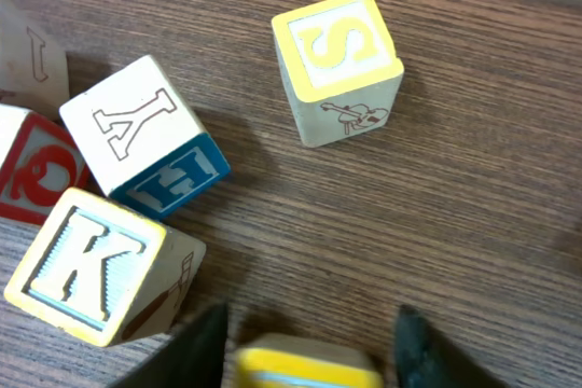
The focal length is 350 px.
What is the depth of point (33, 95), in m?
0.11
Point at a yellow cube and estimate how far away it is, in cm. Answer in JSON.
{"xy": [285, 361], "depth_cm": 7.4}
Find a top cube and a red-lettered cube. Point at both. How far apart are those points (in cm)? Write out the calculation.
Top cube: at (18, 68), depth ≈ 10.6 cm
Red-lettered cube: at (26, 157), depth ≈ 9.5 cm
Gap in the image plane ≈ 3.1 cm
Depth gap = 10.6 − 9.5 = 1.1 cm
Distance = √(gap in the image plane² + depth gap²) = √(3.1² + 1.1²) = 3.3 cm
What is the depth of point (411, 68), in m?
0.13
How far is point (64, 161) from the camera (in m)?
0.11
